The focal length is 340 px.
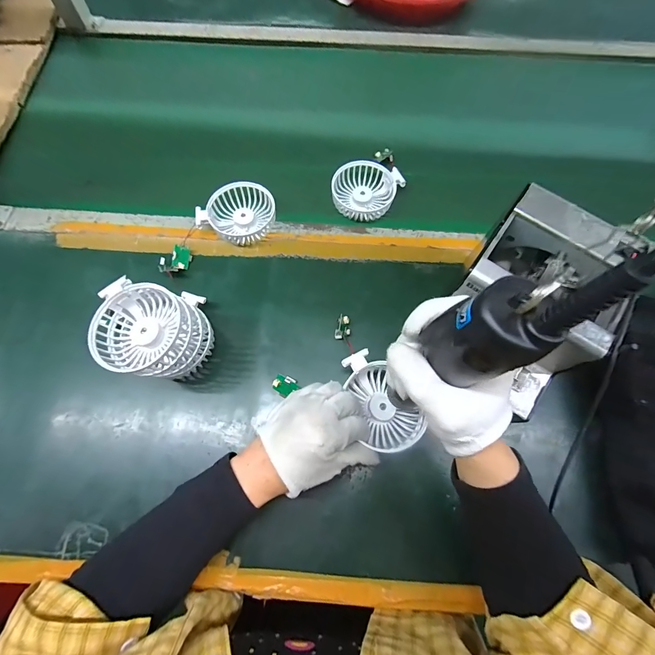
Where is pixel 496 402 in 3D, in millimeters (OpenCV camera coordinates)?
(109, 48, 222)

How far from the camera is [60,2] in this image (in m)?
0.559

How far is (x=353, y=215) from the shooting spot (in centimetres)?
47.9

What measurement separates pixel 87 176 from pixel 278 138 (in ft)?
1.041

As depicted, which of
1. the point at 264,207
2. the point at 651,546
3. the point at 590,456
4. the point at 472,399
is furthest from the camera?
the point at 264,207

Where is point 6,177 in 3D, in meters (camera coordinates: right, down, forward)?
(-0.490, -0.229, 0.507)

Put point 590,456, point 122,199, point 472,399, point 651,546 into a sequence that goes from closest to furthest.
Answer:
point 472,399, point 651,546, point 590,456, point 122,199

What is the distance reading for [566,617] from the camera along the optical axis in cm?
23.9

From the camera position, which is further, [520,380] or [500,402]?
[520,380]

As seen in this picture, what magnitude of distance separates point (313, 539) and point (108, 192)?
1.882 feet

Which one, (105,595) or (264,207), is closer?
(105,595)

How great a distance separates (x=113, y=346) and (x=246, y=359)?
0.464 feet

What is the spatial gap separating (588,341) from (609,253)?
0.269ft

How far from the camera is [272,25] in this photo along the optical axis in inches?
24.57

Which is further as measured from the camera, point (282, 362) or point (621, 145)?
point (621, 145)

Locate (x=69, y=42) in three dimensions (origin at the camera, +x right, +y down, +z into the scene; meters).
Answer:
(-0.469, -0.518, 0.599)

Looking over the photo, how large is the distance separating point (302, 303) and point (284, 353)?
0.069 meters

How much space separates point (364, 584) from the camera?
1.121 feet

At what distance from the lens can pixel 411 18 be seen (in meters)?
0.637

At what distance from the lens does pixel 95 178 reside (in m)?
0.540

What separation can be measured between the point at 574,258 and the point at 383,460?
272 mm

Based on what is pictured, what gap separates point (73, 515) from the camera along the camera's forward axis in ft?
1.195

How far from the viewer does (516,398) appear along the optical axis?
0.325 m
